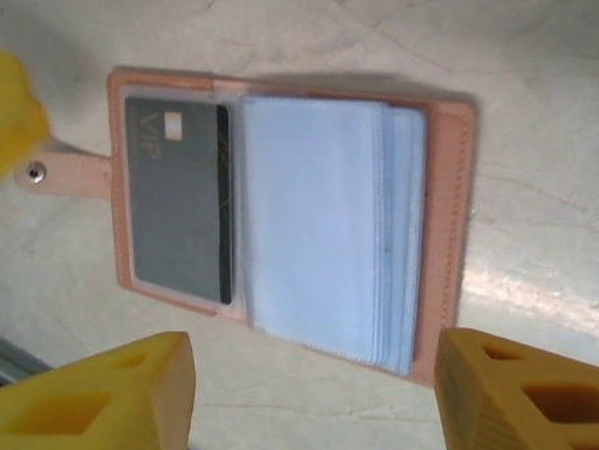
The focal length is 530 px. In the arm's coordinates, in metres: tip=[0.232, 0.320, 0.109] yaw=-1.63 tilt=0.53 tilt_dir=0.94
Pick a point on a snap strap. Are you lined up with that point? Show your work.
Snap strap: pixel (64, 171)
Going straight down, the gripper lands at: (439, 217)
Error right in the image ≈ -0.188 m
Error up in the image ≈ 0.002 m
Image right, in the arm's axes = (cos(yaw), sin(yaw)) = (cos(-1.63), sin(-1.63)) = (-0.059, -0.998)
Image up, in the arm's axes = (-sin(yaw), cos(yaw)) = (0.998, -0.059)
Move = error right * image right + error up * image up = -0.188 * (-0.059, -0.998) + 0.002 * (0.998, -0.059) = (0.013, 0.188) m
Target = tip + move = (0.232, 0.320) + (0.013, 0.188) = (0.245, 0.508) m
Distance to move = sqrt(0.013^2 + 0.188^2) = 0.188 m
Lined up (within 0.02 m)? 0.188 >= 0.02, so no
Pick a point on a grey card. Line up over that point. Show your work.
Grey card: pixel (178, 200)
Going straight down, the gripper lands at: (439, 217)
Error right in the image ≈ -0.109 m
Error up in the image ≈ -0.003 m
Image right, in the arm's axes = (cos(yaw), sin(yaw)) = (cos(-1.63), sin(-1.63)) = (-0.059, -0.998)
Image up, in the arm's axes = (-sin(yaw), cos(yaw)) = (0.998, -0.059)
Move = error right * image right + error up * image up = -0.109 * (-0.059, -0.998) + (-0.003) * (0.998, -0.059) = (0.003, 0.109) m
Target = tip + move = (0.232, 0.320) + (0.003, 0.109) = (0.235, 0.429) m
Distance to move = sqrt(0.003^2 + 0.109^2) = 0.109 m
Lined up already (within 0.02 m)? 0.109 >= 0.02, so no
